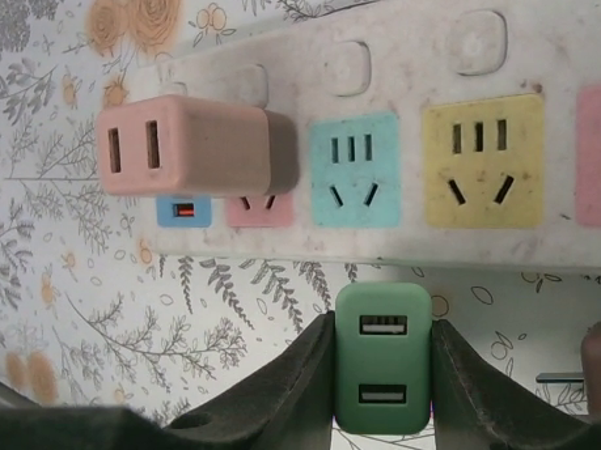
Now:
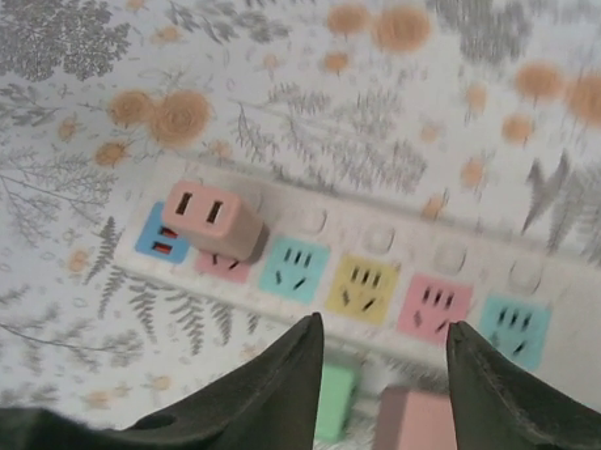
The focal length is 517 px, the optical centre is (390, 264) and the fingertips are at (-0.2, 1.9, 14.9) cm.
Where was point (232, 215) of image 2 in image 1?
[175, 140]
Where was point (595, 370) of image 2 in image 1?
out of view
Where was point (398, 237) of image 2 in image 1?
[516, 23]
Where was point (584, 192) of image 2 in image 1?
out of view
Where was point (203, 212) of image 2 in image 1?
[141, 153]
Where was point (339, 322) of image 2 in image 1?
[463, 241]
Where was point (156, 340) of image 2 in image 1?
[252, 324]
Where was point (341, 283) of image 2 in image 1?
[438, 165]
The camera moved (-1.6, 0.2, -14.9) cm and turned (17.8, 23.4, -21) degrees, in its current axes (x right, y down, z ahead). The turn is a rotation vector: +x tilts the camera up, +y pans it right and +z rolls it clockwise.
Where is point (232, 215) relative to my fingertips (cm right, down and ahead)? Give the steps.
Same point in image 1: (175, 140)
Lens distortion: small
With the camera's turn undone = (175, 140) rotated by (-17.8, -23.4, 21) degrees = (-65, 162)
Parallax in x = -65 - 232 = -297 px
Pixels from centre = -65 - 390 = -455 px
Depth = (focal length × move right - pixels from centre × move ahead) / parallax = (517 × (-1.6) - (-455) × (-14.9)) / (-297) = (-827.2 - 6779.5) / (-297) = -7606.7 / (-297) = 25.6 cm
Right of the camera = (x - centre x) × depth / focal length = (232 - 390) × 25.6 / 517 = -7.8 cm
Down from the camera = (y - centre y) × depth / focal length = (215 - 264) × 25.6 / 517 = -2.4 cm
Offset = (right, down, depth) - fingertips = (-7.8, -2.4, 25.6) - (-0.2, 1.9, 14.9) = (-7.6, -4.3, 10.7) cm
Between the fingers? no
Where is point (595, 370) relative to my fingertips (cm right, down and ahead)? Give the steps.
Same point in image 1: out of view, so can't triangulate
Estimated depth ≈ 25.9 cm
Right of the camera = (x - centre x) × depth / focal length = (595 - 390) × 25.9 / 517 = 10.3 cm
Down from the camera = (y - centre y) × depth / focal length = (370 - 264) × 25.9 / 517 = 5.3 cm
Offset = (right, down, depth) - fingertips = (10.3, 5.3, 25.9) - (-0.2, 1.9, 14.9) = (10.5, 3.4, 11.0) cm
Between the fingers? no
